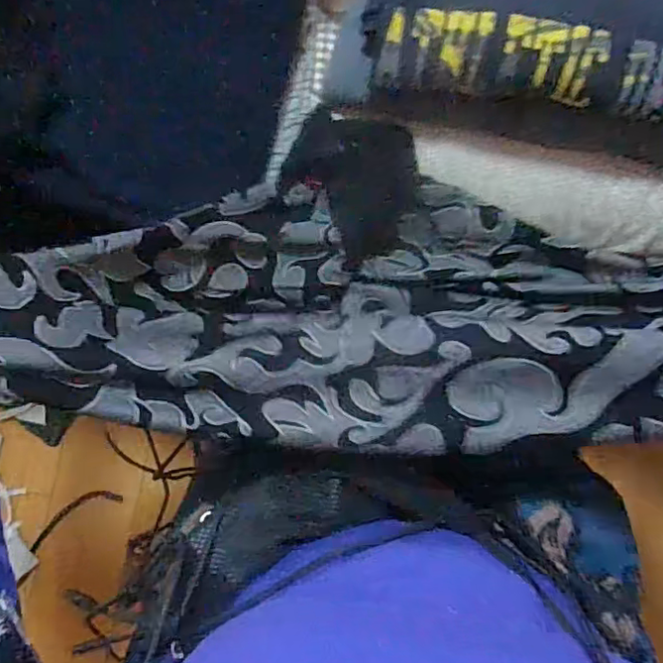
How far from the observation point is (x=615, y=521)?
538 millimetres

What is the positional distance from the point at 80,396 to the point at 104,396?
1.5 cm

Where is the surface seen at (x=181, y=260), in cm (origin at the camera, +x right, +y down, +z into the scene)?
(-12.6, -5.9, 49.0)

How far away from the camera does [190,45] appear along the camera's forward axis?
477 millimetres

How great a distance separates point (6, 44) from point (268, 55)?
208 mm

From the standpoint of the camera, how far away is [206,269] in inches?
19.66

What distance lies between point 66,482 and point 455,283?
0.74 meters

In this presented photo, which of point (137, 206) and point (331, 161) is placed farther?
point (331, 161)

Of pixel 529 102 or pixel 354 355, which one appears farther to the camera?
pixel 529 102

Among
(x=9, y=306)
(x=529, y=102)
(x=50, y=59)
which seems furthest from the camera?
(x=529, y=102)

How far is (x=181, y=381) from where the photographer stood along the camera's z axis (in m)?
0.39

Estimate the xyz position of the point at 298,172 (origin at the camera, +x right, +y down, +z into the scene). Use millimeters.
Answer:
(-29, -131, 502)

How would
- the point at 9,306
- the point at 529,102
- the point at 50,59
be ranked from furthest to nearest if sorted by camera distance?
1. the point at 529,102
2. the point at 50,59
3. the point at 9,306

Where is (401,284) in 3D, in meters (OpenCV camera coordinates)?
(0.057, -0.039, 0.525)

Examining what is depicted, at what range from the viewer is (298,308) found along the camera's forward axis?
0.52 metres

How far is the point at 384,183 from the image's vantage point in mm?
524

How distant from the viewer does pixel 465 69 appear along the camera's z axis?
0.49m

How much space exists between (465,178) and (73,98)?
323 millimetres

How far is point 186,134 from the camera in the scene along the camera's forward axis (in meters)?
0.47

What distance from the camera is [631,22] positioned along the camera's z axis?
47.4 cm

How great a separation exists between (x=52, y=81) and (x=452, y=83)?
303mm

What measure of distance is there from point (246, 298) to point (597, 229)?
1.019ft

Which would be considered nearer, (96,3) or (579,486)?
(96,3)
